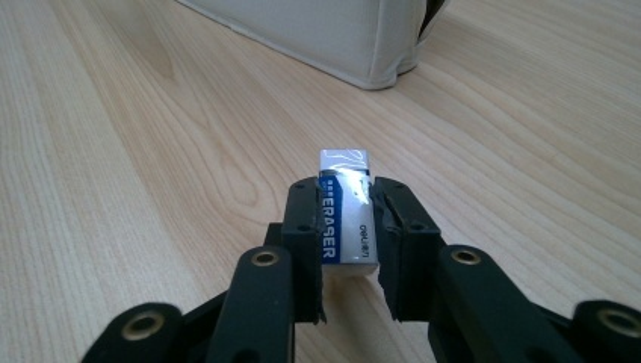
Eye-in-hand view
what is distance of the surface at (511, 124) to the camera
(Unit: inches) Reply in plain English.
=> Along the camera's viewing axis, the surface at (511, 124) is 6.4 in out.
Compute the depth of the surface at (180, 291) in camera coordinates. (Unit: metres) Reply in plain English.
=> The surface at (180, 291) has a depth from the camera of 0.117 m.
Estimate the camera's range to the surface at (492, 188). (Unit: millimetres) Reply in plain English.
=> The depth of the surface at (492, 188) is 141 mm.
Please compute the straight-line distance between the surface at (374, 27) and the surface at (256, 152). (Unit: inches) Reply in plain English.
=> Measured in 3D, the distance from the surface at (374, 27) to the surface at (256, 152) is 3.1 in.
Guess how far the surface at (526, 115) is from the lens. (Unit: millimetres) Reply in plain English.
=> The camera sees the surface at (526, 115) at a depth of 167 mm.
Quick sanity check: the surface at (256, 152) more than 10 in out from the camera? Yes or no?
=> No
